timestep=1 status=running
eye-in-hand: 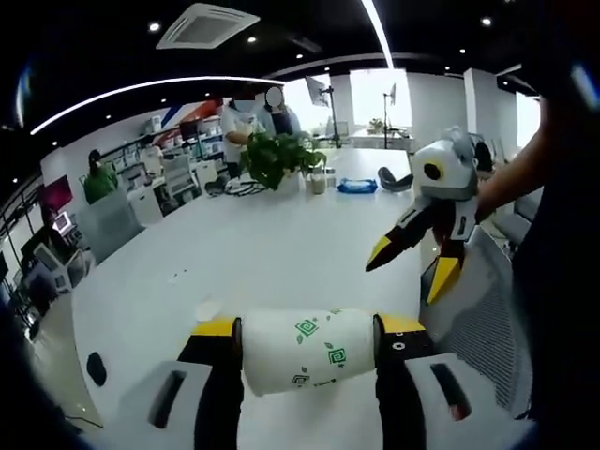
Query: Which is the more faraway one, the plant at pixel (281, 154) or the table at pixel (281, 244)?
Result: the plant
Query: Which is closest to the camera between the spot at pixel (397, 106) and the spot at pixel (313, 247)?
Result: the spot at pixel (313, 247)
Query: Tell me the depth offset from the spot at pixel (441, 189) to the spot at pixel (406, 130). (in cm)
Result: around 275.2 centimetres
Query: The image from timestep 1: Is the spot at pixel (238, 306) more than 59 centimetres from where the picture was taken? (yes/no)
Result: no
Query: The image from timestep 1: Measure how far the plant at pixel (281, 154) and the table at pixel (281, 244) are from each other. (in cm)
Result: around 38.7 centimetres
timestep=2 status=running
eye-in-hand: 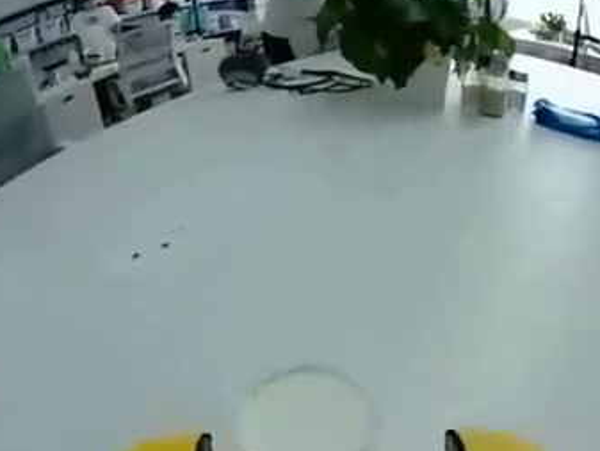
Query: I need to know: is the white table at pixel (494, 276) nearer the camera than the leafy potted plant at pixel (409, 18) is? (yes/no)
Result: yes
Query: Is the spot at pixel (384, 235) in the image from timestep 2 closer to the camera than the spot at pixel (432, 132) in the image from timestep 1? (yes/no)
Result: yes
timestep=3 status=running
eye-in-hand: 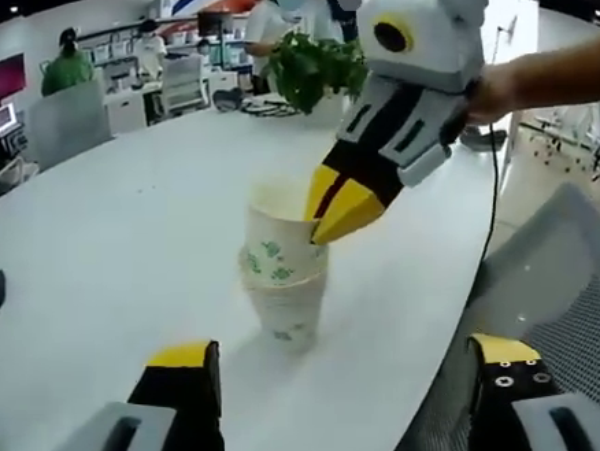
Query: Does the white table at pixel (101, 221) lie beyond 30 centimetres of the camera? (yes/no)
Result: yes
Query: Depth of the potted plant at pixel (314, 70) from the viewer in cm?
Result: around 72.3 centimetres
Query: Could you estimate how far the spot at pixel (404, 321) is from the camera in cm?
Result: around 29.1 centimetres
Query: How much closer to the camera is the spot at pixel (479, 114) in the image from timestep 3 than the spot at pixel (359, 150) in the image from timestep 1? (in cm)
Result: 160.1 centimetres
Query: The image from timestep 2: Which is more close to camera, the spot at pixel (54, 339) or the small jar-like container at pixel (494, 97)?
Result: the spot at pixel (54, 339)
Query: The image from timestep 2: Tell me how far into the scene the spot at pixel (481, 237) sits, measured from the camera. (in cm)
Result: around 34.0 centimetres
